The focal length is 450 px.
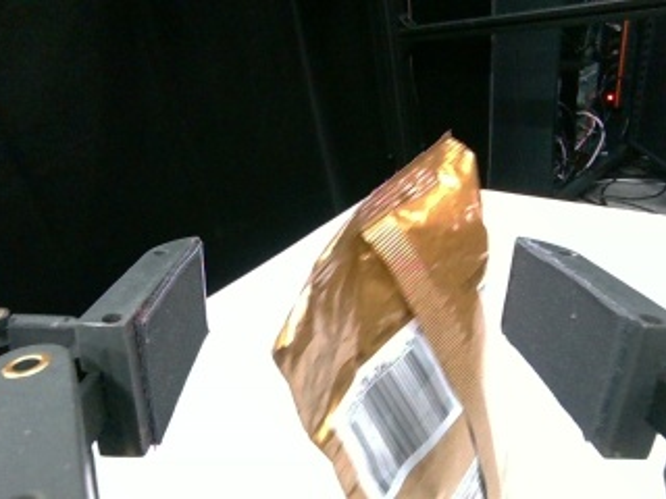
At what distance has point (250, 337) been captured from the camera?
1.270ft

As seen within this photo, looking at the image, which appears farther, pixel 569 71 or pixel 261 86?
pixel 569 71

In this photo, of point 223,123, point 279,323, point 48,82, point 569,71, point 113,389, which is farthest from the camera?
point 569,71

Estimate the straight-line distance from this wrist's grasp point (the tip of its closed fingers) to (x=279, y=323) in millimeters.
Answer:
296

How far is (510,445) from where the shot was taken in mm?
259

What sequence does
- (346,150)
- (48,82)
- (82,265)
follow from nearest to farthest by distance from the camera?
(48,82) < (82,265) < (346,150)

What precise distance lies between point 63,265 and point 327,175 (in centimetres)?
76.4

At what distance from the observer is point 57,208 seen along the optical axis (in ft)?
3.04

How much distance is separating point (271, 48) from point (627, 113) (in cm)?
137.0

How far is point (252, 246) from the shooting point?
1276mm

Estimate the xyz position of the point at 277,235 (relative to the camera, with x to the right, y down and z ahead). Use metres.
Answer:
(-0.163, -0.040, 1.328)

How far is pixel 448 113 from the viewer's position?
1.40 m

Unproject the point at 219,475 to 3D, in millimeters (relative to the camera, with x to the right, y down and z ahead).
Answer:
(-71, 141, 278)

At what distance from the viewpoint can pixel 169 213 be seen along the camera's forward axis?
3.569 ft

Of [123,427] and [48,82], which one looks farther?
[48,82]

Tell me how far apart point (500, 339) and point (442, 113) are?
120.6 centimetres

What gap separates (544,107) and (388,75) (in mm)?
489

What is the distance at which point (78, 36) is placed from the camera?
86.9cm

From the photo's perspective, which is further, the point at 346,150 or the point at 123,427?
the point at 346,150

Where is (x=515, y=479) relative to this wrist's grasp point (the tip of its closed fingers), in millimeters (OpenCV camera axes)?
(92, 116, 130)

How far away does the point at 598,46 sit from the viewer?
65.83 inches

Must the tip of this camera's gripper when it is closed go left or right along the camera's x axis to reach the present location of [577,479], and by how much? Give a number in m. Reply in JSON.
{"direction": "right", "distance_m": 0.122}

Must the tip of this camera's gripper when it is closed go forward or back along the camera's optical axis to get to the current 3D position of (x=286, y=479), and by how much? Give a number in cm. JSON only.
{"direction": "forward", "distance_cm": 15.5}

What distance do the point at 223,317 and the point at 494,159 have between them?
1194 millimetres

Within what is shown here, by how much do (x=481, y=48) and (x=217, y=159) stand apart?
771 mm

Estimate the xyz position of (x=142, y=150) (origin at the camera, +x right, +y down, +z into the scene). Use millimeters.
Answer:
(-433, -225, 1010)

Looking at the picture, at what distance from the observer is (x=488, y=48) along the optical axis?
1.23 metres
